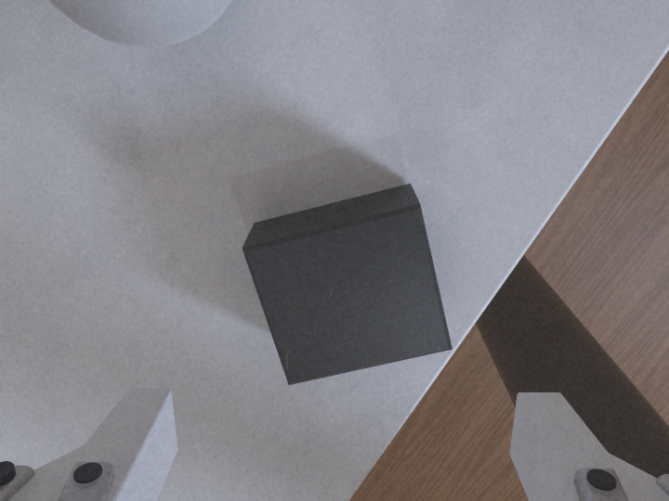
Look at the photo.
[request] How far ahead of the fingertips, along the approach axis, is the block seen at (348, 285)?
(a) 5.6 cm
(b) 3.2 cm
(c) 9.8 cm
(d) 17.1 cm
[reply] (a)
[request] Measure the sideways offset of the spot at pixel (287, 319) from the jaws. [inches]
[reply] Left 0.7 in
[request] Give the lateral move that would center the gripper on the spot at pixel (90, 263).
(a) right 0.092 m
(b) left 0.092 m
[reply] (b)
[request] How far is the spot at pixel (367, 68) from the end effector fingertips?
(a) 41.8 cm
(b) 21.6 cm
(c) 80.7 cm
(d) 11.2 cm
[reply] (d)
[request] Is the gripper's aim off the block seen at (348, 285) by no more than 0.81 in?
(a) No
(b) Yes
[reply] (b)
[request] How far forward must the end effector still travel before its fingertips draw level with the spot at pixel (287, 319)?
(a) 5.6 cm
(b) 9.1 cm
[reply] (a)
